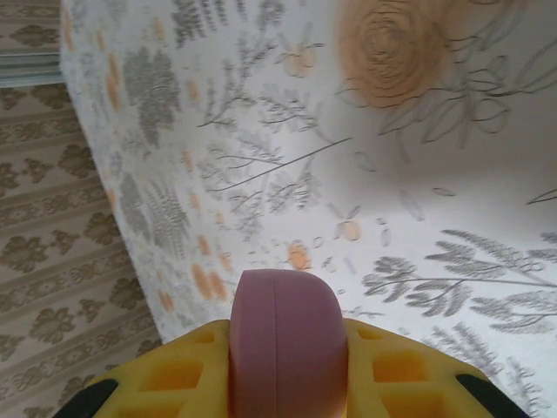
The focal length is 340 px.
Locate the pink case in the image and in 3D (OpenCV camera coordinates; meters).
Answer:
(283, 335), at (0.001, 0.029, 0.078)

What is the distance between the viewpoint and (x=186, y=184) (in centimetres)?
29.2

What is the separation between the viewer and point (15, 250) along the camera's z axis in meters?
0.603

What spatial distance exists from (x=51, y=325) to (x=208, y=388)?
717 millimetres

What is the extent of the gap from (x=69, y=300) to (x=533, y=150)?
0.751m

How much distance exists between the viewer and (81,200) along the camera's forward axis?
668 mm

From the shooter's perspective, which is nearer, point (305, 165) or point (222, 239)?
point (305, 165)

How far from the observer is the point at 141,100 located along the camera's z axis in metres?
0.317

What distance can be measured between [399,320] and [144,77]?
277mm

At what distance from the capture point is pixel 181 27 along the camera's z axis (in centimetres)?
21.5

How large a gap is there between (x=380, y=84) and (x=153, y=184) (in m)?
0.305

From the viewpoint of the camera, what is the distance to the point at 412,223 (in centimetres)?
12.6

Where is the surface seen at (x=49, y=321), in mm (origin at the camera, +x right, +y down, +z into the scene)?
(-429, 209, 621)

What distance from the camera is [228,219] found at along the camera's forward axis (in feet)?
0.817

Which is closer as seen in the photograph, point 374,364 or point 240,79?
point 374,364

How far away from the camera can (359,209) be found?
0.145 m

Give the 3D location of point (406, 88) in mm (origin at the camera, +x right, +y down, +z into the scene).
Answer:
(41, -40, 112)

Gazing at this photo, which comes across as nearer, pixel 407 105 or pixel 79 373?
pixel 407 105
